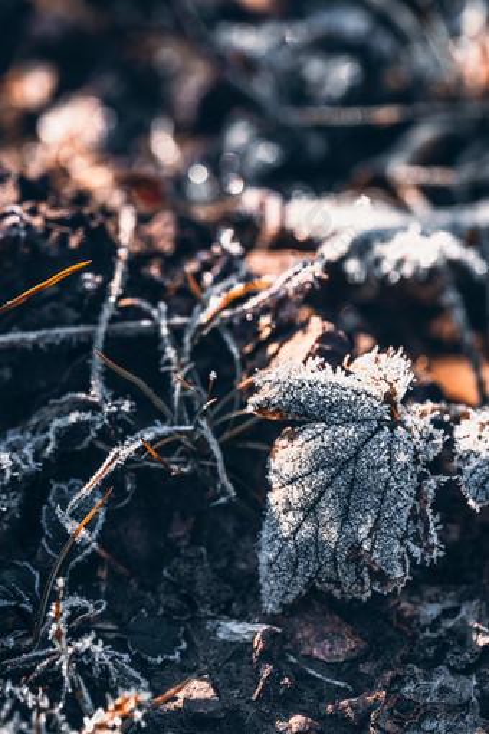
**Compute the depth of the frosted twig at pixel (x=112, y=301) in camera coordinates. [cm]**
18.9 cm.

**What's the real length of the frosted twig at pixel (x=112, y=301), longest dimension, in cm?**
4.3 cm.

